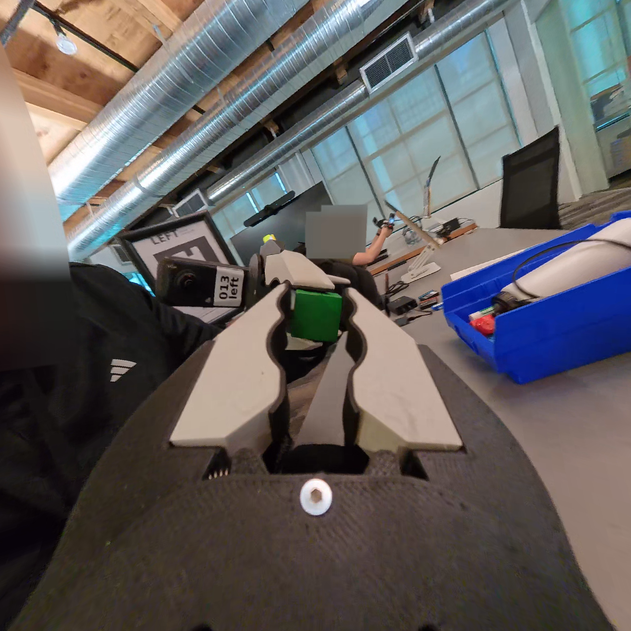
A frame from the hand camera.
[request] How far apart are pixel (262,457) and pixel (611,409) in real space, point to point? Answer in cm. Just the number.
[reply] 37.9
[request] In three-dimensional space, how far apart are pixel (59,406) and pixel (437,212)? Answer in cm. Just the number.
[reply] 520.5
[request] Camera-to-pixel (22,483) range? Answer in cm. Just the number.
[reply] 22.6
